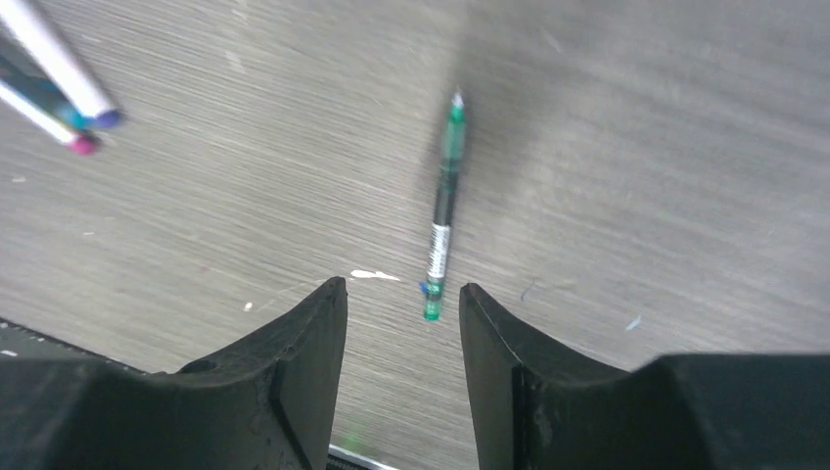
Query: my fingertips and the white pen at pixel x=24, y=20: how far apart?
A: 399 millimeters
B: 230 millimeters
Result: B
